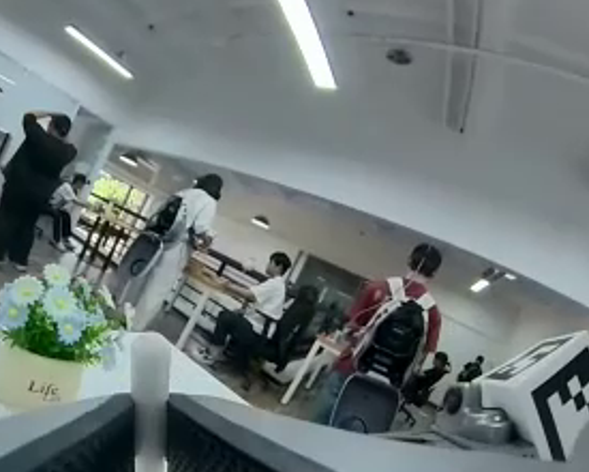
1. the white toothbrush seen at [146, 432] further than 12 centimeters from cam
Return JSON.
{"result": false}
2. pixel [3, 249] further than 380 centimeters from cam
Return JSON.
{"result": false}
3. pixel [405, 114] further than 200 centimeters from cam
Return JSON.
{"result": true}
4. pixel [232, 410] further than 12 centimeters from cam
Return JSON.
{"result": false}
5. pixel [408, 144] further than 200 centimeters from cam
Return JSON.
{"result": true}
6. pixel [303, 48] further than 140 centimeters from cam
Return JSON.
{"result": true}
